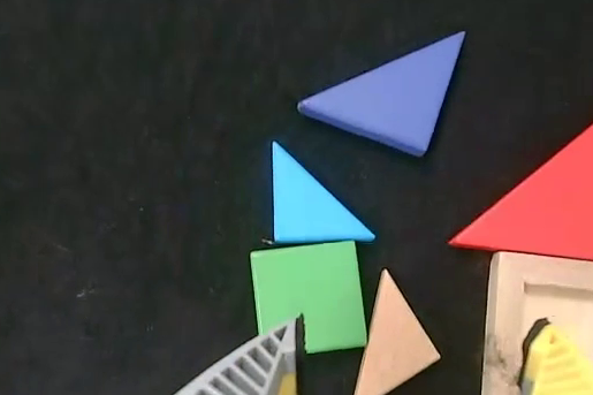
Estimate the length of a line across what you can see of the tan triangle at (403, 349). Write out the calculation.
Actual size ≈ 2.4 cm
Edges: (369, 342), (439, 358)
Apparent size = sqrt((439 - 369)^2 + (358 - 342)^2) = 72 px
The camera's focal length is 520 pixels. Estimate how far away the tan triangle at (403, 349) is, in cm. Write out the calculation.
Depth = focal length * actual size / apparent size = 520 * 2.4 / 72 = 17.3 cm
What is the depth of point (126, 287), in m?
0.175
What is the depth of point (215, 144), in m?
0.184
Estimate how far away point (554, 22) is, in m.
0.199
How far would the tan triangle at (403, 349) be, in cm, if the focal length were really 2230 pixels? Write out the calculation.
Depth = focal length * actual size / apparent size = 2230 * 2.4 / 72 = 74.3 cm
